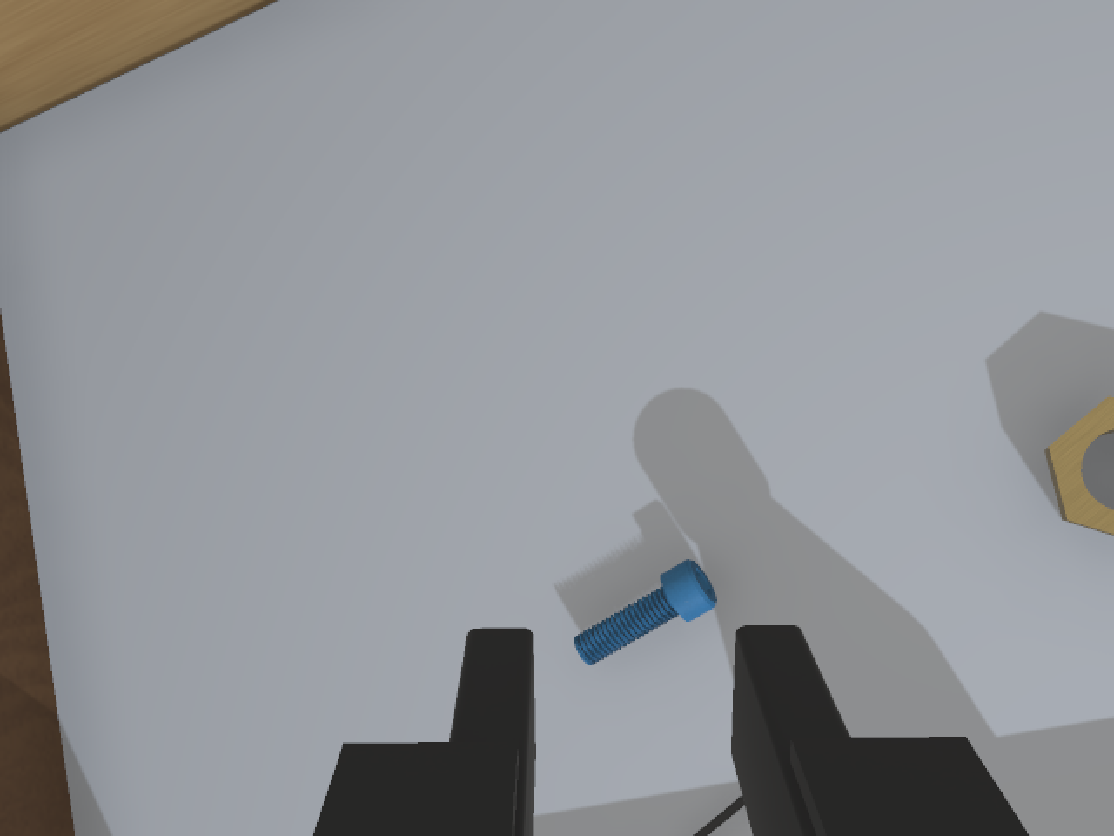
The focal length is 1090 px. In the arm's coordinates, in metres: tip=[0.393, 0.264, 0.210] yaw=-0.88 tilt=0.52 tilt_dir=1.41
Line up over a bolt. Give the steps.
Bolt: at (650, 612)
Going straight down, the gripper lands at: (827, 594)
Error right in the picture ≈ -0.058 m
Error up in the picture ≈ -0.006 m
Picture right, in the arm's axes = (cos(yaw), sin(yaw)) = (cos(-0.88), sin(-0.88)) = (0.637, -0.771)
Picture up, in the arm's axes = (-sin(yaw), cos(yaw)) = (0.771, 0.637)
Move = error right × picture right + error up × picture up = -0.058 × (0.637, -0.771) + (-0.006) × (0.771, 0.637) = (-0.042, 0.041) m
Target = tip + move = (0.393, 0.264) + (-0.042, 0.041) = (0.351, 0.305) m
Distance to move = √((-0.042)² + 0.041²) = 0.059 m
Lined up to begin with (within 0.02 m)? 0.059 ≥ 0.02, so no
